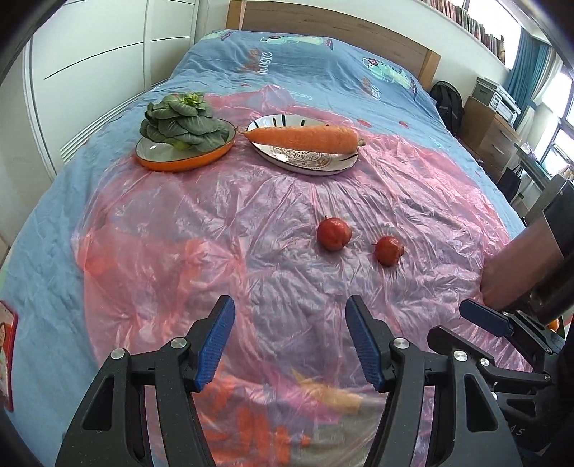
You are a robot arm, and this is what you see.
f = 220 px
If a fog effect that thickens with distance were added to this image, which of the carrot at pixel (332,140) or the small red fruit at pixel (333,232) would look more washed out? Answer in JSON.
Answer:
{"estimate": "the carrot"}
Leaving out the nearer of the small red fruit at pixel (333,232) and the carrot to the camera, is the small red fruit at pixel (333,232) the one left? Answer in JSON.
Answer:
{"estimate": "no"}
